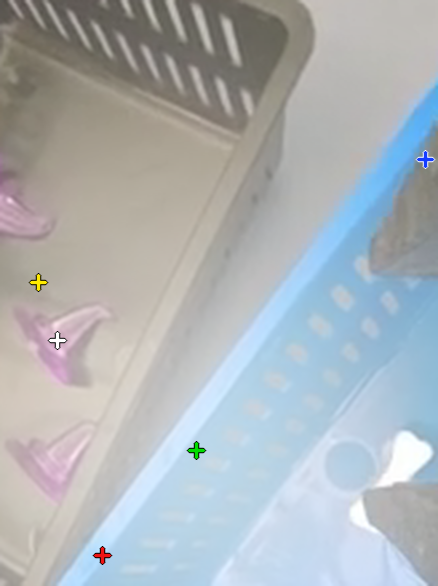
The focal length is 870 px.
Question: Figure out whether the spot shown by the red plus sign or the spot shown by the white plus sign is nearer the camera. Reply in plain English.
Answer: The spot shown by the red plus sign is closest.

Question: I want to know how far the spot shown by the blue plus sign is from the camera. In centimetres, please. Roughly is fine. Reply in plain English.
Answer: 9 cm.

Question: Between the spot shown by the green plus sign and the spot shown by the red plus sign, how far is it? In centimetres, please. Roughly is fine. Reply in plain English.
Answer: 3 cm

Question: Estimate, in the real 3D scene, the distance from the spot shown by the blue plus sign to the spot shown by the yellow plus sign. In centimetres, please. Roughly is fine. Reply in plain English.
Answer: They're about 16 cm apart.

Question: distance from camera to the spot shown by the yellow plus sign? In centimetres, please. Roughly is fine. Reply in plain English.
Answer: It's about 24 cm away.

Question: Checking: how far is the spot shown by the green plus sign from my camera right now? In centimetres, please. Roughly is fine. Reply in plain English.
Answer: Looks like 16 cm.

